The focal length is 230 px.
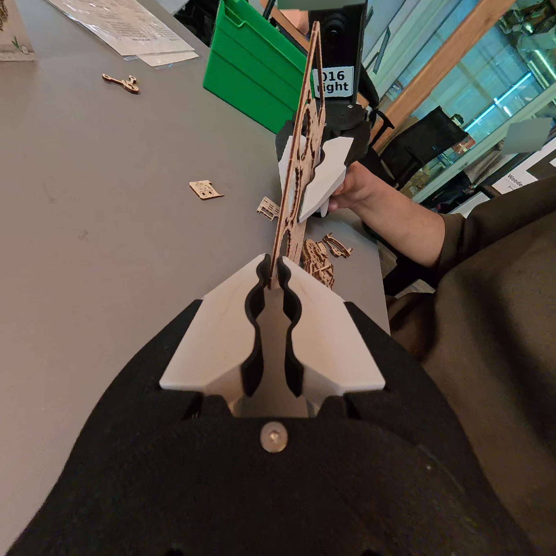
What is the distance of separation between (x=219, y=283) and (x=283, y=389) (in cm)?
9.4

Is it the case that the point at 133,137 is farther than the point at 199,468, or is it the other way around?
the point at 133,137

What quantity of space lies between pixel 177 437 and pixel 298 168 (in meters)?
0.164

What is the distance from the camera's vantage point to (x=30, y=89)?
187mm

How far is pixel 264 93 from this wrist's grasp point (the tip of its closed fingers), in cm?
37.2

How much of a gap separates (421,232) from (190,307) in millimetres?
390

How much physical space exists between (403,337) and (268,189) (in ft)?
0.912

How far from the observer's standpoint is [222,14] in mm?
305

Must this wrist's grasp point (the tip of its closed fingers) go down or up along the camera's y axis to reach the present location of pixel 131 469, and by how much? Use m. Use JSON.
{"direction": "down", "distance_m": 0.052}

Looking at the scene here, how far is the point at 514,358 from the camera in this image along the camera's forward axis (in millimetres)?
224

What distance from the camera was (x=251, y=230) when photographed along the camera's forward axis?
0.812ft

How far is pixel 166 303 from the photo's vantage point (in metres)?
0.156

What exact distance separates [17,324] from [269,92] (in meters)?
0.441

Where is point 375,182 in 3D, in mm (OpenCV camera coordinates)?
(133, -130, 317)

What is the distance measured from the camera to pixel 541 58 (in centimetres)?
363.4

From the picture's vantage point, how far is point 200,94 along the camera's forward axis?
35.3cm

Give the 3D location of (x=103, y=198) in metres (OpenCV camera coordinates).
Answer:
(-0.128, -0.058, 0.171)

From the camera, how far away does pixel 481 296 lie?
282 millimetres

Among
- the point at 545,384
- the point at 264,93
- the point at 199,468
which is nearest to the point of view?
the point at 199,468

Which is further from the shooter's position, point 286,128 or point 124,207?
point 286,128

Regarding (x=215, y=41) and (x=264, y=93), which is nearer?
(x=215, y=41)

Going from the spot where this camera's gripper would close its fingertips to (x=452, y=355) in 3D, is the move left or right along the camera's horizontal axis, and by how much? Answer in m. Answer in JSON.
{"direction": "right", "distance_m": 0.199}

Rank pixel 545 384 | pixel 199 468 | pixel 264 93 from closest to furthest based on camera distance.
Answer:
pixel 199 468 → pixel 545 384 → pixel 264 93

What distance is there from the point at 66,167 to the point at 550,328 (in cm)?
42.5

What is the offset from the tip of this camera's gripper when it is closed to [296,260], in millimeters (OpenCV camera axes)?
(16, -2, 60)

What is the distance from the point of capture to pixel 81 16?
284 mm

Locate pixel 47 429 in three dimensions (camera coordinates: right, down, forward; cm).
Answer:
(-9.7, 6.4, 9.9)
